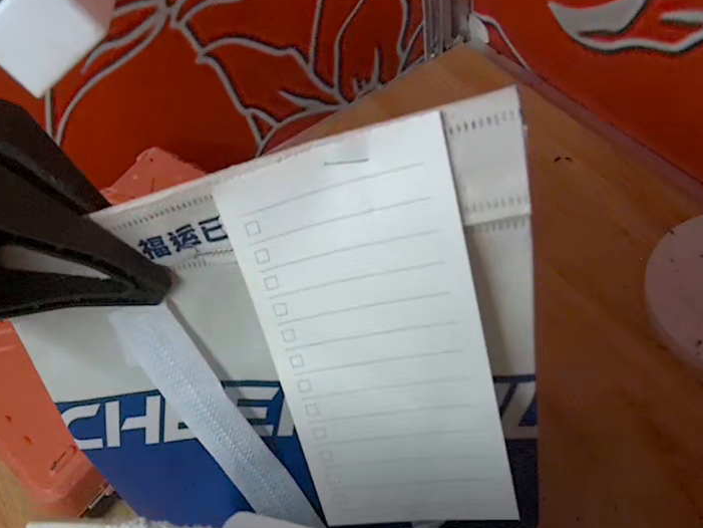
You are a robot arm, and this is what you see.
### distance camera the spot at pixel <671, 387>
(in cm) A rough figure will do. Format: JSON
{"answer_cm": 45}

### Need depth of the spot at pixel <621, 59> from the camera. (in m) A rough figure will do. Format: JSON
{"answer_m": 0.59}

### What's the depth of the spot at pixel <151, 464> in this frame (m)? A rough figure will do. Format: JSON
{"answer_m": 0.28}

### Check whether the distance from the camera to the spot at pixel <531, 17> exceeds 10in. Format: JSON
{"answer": true}

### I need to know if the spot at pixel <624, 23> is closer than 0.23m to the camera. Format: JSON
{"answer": false}

